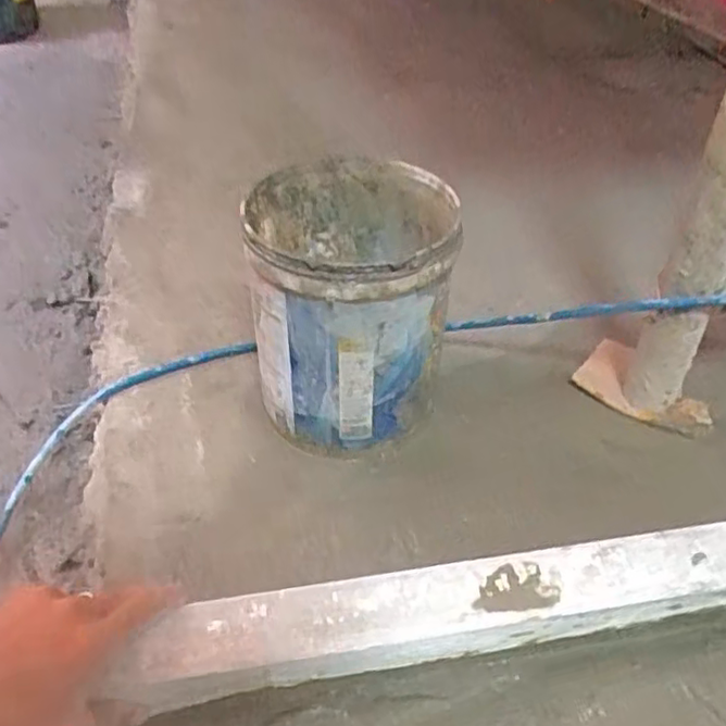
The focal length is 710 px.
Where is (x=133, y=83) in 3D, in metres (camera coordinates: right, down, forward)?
(-0.417, -0.506, 1.295)

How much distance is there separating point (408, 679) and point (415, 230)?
0.380m

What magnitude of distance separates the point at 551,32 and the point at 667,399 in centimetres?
79.5

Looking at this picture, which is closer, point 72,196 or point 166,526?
point 166,526

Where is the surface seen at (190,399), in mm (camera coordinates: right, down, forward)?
(-166, 35, 675)

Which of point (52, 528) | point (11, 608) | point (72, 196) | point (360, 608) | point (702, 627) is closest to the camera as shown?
point (11, 608)

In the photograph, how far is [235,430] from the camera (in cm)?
65.1

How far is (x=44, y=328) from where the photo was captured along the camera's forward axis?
852 mm

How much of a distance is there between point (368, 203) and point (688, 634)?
0.425 meters

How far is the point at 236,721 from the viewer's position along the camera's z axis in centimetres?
44.8

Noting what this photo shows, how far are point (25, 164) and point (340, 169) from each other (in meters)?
0.781

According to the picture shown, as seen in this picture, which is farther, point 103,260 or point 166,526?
point 103,260

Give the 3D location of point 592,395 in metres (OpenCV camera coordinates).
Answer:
(0.223, 0.031, 0.689)

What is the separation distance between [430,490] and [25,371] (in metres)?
0.496

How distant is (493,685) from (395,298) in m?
0.277

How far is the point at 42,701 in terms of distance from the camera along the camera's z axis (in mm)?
378

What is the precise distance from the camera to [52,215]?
1035 mm

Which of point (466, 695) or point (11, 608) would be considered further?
point (466, 695)

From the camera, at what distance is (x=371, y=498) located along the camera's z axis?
597 mm

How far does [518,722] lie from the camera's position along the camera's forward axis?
1.480 feet

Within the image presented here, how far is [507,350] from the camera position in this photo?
753 millimetres

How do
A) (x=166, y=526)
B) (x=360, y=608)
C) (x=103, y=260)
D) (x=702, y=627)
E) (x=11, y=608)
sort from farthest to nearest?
(x=103, y=260)
(x=166, y=526)
(x=702, y=627)
(x=360, y=608)
(x=11, y=608)

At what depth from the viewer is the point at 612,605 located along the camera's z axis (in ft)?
1.452
